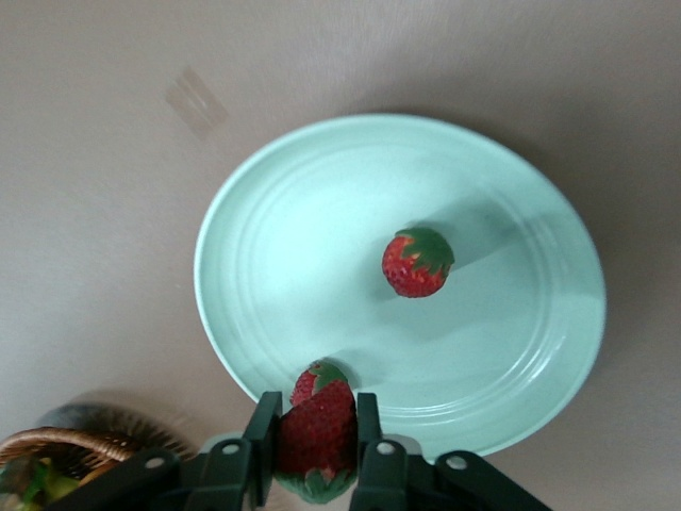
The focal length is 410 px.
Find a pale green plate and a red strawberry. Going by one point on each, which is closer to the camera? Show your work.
Pale green plate: pixel (318, 245), depth ≈ 21.7 cm
Red strawberry: pixel (316, 442), depth ≈ 13.3 cm
Comparison: 13.3 < 21.7
Closer: red strawberry
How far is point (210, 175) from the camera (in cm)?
21.8
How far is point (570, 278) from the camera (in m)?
0.179
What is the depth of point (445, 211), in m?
0.193
